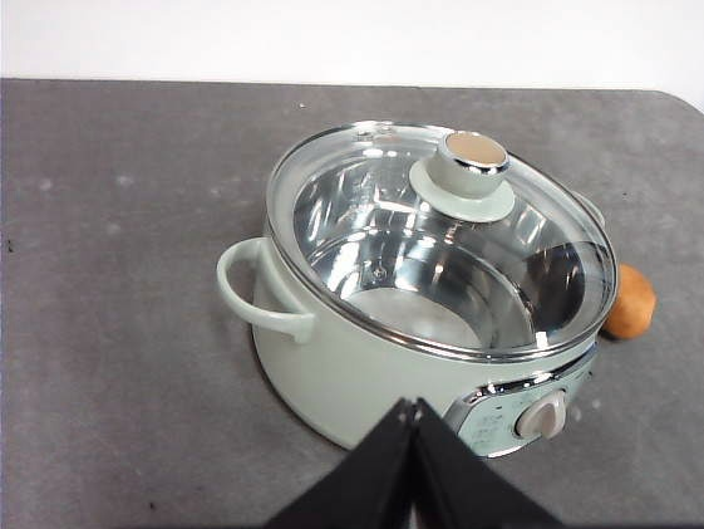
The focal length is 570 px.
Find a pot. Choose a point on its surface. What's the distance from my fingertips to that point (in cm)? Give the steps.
Where the fingertips would meet: at (410, 417), depth ≈ 13.3 cm
Pot: at (378, 365), depth ≈ 31.3 cm
Ahead = object depth − fingertip depth = 31.3 − 13.3 = 18.0 cm
Right of the fingertips ≈ -1.8 cm
Down from the fingertips ≈ 0.8 cm
Total distance = √(ahead² + right² + down²) = √(18.0² + (-1.8)² + 0.8²) = 18.1 cm
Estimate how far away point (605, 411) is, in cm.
48.4
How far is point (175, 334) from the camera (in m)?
0.438
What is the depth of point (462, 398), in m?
0.321
